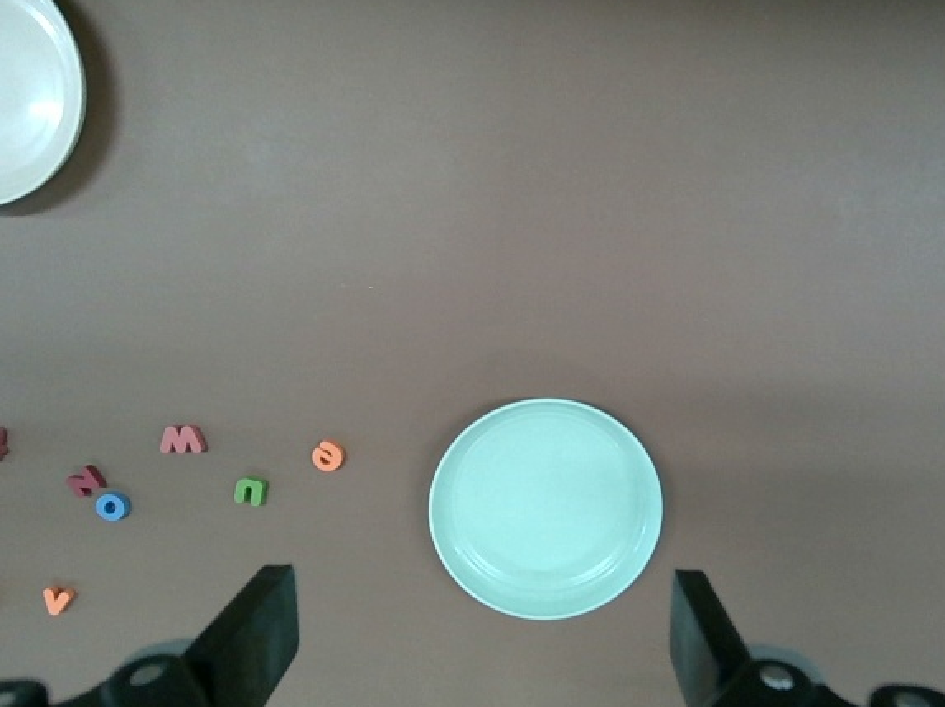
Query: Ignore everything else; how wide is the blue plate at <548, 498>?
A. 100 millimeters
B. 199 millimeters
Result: B
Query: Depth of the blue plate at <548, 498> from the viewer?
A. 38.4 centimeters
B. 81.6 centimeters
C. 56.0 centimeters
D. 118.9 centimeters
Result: C
